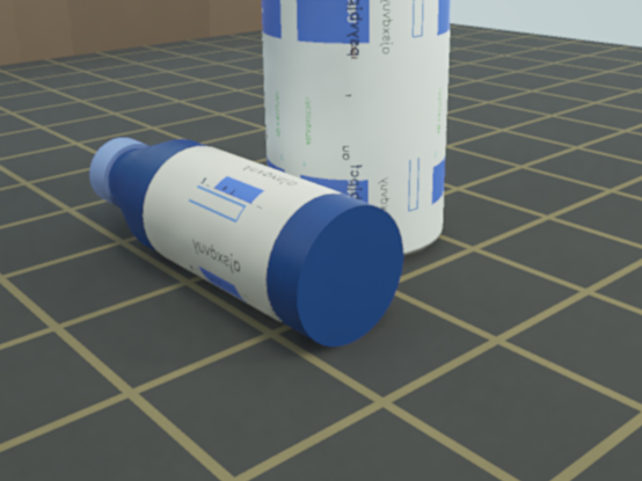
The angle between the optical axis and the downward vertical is 67 degrees.
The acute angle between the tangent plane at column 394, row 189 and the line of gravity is 0 degrees.
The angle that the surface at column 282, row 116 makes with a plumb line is 0 degrees.
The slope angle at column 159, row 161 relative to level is 32 degrees.
